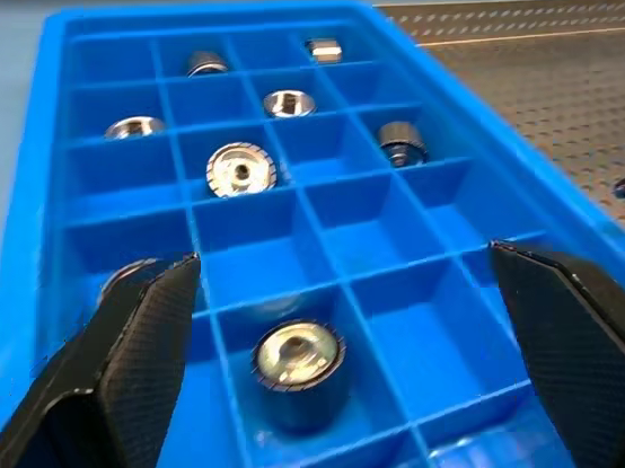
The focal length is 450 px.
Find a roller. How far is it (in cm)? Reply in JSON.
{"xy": [297, 353], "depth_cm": 16.1}
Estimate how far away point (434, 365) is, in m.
0.188
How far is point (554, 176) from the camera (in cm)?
19.6
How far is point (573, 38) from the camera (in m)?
0.536
